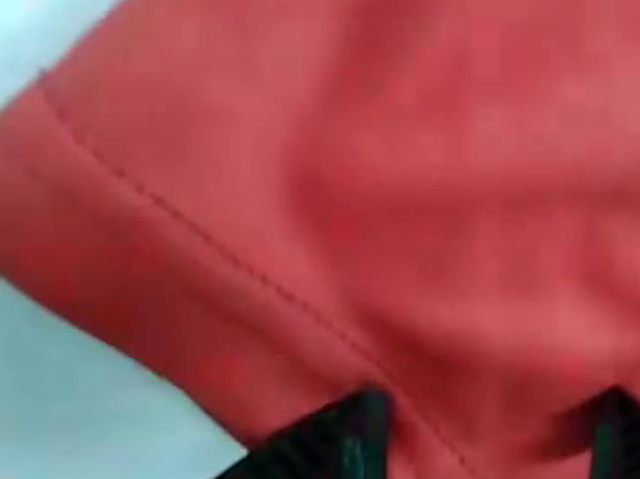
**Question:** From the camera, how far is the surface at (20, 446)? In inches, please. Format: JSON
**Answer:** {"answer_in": 5.8}

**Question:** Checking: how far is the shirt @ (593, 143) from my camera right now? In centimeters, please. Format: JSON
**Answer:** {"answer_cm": 11.9}

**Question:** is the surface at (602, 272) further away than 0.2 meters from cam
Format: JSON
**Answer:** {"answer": false}

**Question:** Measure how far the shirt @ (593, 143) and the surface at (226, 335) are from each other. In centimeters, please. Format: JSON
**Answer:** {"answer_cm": 6.5}

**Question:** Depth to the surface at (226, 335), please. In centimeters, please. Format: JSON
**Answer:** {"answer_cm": 13.1}

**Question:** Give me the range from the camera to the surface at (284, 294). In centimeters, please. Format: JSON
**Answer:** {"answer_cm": 12.6}

